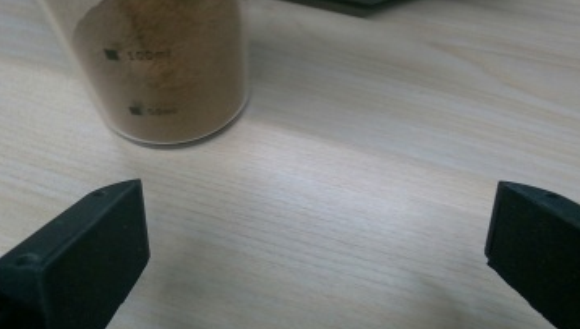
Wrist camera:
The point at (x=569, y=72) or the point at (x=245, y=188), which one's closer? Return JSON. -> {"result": "point at (x=245, y=188)"}
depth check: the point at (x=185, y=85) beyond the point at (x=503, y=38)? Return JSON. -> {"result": false}
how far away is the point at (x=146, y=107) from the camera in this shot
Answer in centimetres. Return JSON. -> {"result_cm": 14.1}
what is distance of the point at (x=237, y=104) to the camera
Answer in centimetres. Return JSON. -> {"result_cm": 16.7}
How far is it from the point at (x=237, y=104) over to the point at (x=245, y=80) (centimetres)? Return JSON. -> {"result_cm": 1.2}
